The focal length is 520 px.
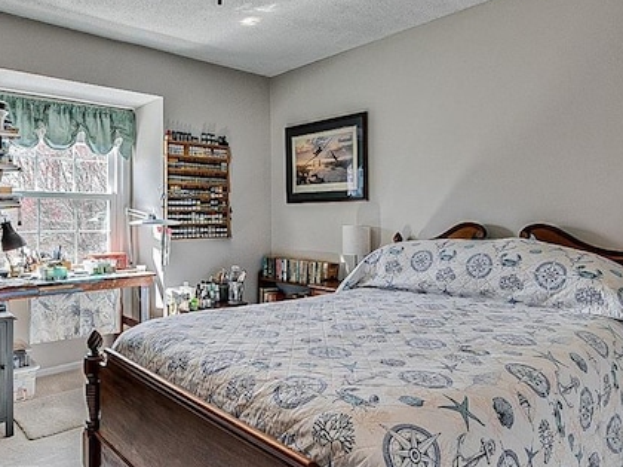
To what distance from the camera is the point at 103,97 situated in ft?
12.9

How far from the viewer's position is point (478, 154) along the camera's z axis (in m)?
3.37

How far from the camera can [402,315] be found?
2.36m

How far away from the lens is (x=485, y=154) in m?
3.34

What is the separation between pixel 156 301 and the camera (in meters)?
4.16

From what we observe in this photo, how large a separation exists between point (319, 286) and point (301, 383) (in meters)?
2.60

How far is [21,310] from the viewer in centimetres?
369

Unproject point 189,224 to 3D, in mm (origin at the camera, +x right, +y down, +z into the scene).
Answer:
(-995, -71, 4176)

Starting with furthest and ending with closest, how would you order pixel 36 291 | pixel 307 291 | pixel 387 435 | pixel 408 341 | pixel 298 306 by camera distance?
pixel 307 291, pixel 36 291, pixel 298 306, pixel 408 341, pixel 387 435

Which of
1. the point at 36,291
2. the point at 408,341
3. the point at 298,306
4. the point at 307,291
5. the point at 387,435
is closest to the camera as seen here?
the point at 387,435

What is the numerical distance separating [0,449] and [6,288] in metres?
1.04

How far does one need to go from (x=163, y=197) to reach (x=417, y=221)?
6.32ft

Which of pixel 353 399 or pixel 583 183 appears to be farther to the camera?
pixel 583 183

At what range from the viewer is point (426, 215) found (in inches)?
144

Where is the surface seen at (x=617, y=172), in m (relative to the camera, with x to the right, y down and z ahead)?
(1.55, -0.31, 2.83)

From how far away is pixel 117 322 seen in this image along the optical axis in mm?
4213

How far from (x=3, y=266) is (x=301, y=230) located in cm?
233

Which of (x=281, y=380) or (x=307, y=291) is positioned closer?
(x=281, y=380)

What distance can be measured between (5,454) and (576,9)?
384 centimetres

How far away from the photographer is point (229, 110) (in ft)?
14.7

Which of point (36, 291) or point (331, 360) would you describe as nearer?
point (331, 360)

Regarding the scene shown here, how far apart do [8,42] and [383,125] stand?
2571 mm

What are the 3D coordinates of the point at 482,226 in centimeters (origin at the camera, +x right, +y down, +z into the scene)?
(105, -4, 335)
